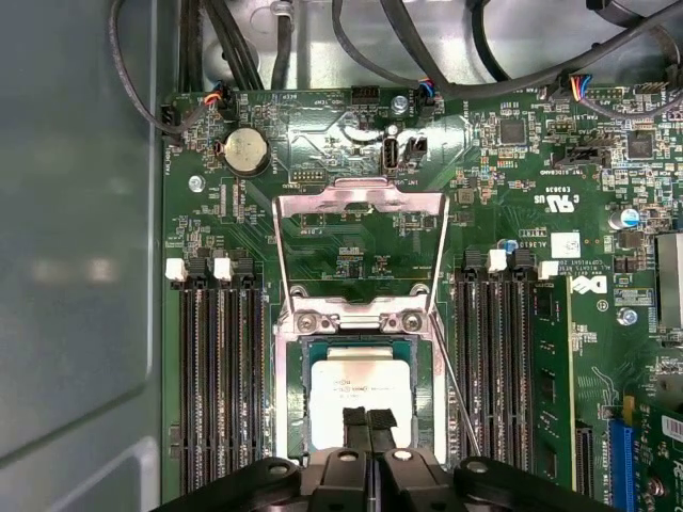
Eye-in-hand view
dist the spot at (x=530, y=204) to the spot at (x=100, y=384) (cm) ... 19.2
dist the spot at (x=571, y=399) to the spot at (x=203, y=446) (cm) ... 15.5
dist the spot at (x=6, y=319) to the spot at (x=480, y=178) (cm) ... 18.1
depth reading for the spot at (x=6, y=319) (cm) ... 10.9
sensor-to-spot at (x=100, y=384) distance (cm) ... 15.1
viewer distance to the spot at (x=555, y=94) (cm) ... 19.0
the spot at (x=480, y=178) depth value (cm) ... 19.3
